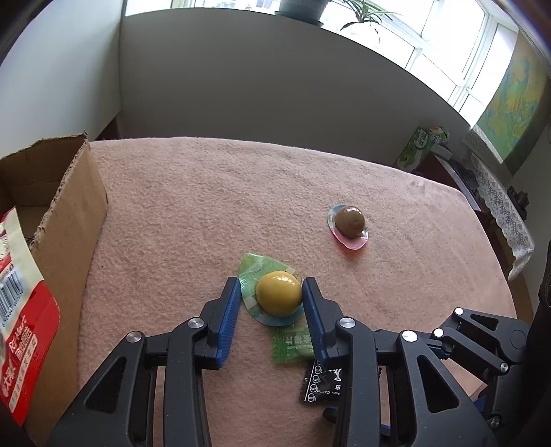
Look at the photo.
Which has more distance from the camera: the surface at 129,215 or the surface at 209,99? surface at 209,99
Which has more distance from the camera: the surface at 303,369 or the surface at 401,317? surface at 401,317
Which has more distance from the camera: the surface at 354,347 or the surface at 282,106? surface at 282,106
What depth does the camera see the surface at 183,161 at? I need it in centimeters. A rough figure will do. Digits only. 18
